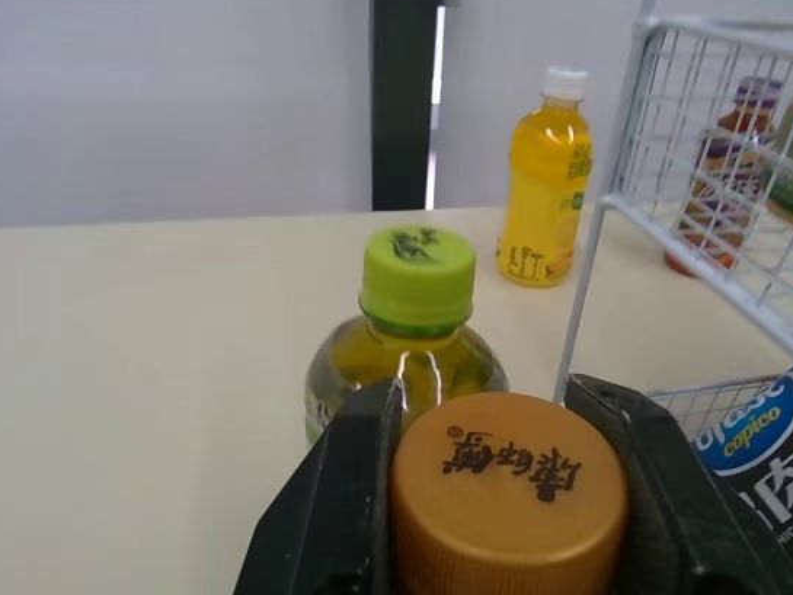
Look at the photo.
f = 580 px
Q: Distance, the brown cap @ (507,521) to the yellow bottle @ (549,181), in centimetres?
A: 38.4cm.
Q: The yellow bottle @ (549,181) — real length, in centimetres?
A: 15.8cm.
Q: Please tell me the depth of the brown cap @ (507,521) as seen from the camera. I need it in centimetres.
A: 6.5cm.
Q: open gripper how much for the yellow bottle @ (549,181), in centimetres?
A: 5.9cm.
Q: Checking: how far is the yellow bottle @ (549,181) from my camera right now, in centimetres?
A: 41.6cm.
